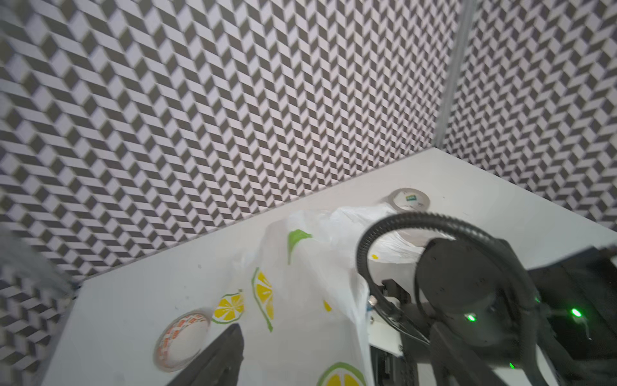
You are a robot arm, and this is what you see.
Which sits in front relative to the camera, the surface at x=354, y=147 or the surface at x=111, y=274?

surface at x=111, y=274

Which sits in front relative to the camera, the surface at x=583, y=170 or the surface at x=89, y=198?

surface at x=89, y=198

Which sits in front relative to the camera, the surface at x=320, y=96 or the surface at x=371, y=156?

surface at x=320, y=96

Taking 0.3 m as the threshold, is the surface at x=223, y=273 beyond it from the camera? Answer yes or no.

yes

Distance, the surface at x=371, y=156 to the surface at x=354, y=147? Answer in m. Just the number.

0.091

